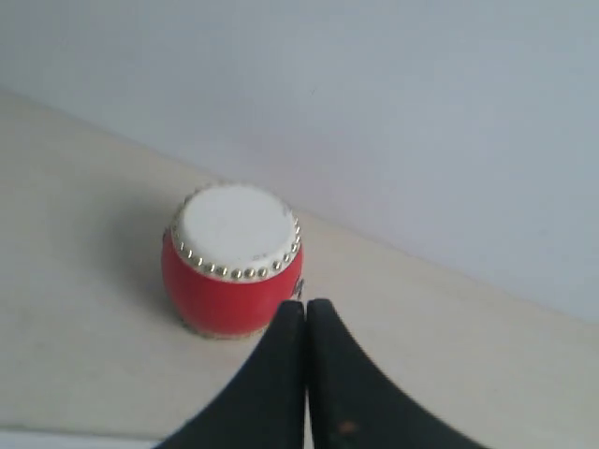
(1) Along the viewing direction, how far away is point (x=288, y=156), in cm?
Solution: 57.5 cm.
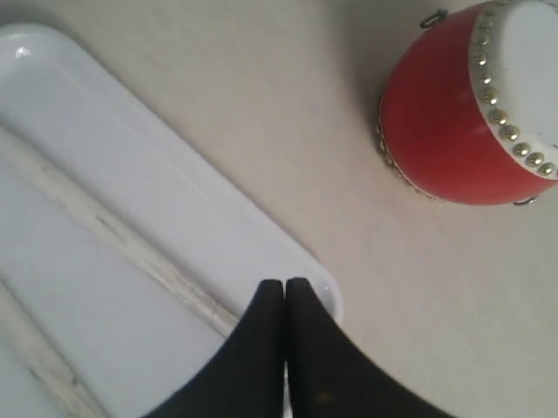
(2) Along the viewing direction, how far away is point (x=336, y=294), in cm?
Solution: 29.2 cm.
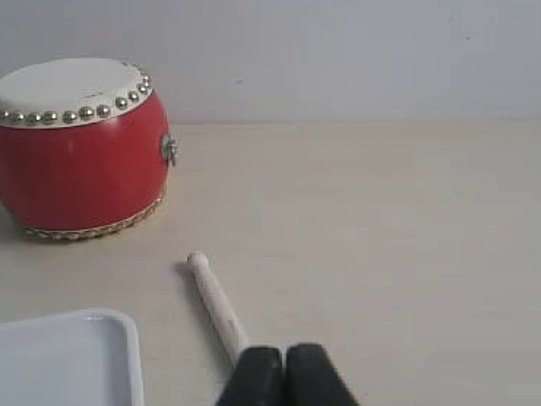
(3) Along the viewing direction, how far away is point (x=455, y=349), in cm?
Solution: 41.6 cm.
